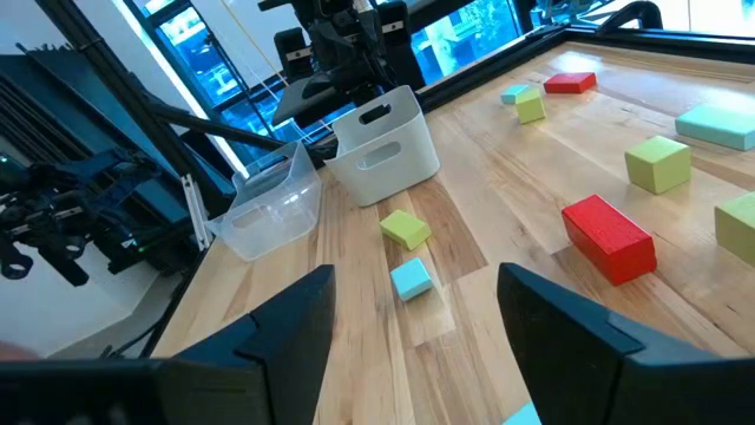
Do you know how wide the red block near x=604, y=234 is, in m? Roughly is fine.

roughly 0.04 metres

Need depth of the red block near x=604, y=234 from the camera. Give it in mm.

roughly 257 millimetres

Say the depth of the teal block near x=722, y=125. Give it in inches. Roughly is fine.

roughly 12 inches

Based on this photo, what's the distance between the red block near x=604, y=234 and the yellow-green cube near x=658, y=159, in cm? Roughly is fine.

roughly 9 centimetres

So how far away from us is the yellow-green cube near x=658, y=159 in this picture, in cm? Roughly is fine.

roughly 29 centimetres

